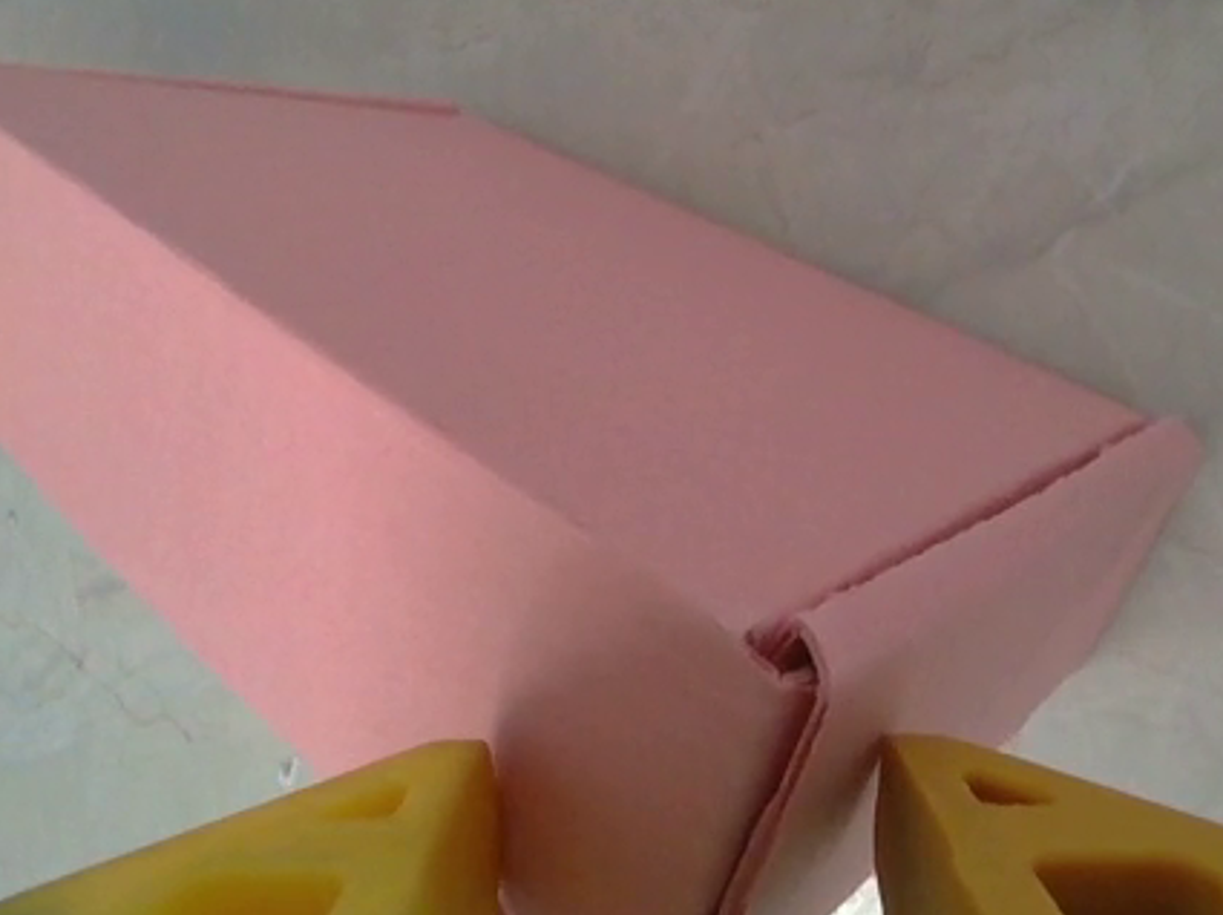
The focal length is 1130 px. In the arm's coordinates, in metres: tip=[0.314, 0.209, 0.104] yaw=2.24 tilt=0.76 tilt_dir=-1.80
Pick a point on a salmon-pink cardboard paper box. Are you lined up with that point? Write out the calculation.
Salmon-pink cardboard paper box: pixel (456, 433)
Where the gripper would land, going straight down: (686, 804)
Gap right in the picture ≈ -0.014 m
Gap up in the picture ≈ 0.030 m
Picture right, in the arm's axes = (cos(yaw), sin(yaw)) = (cos(2.24), sin(2.24)) = (-0.620, 0.784)
Picture up, in the arm's axes = (-sin(yaw), cos(yaw)) = (-0.784, -0.620)
Move = gap right × picture right + gap up × picture up = -0.014 × (-0.620, 0.784) + 0.030 × (-0.784, -0.620) = (-0.015, -0.030) m
Goal = tip + move = (0.314, 0.209) + (-0.015, -0.030) = (0.299, 0.179) m
Distance to move = √((-0.015)² + (-0.030)²) = 0.034 m
Lined up (within 0.02 m)? 0.034 ≥ 0.02, so no
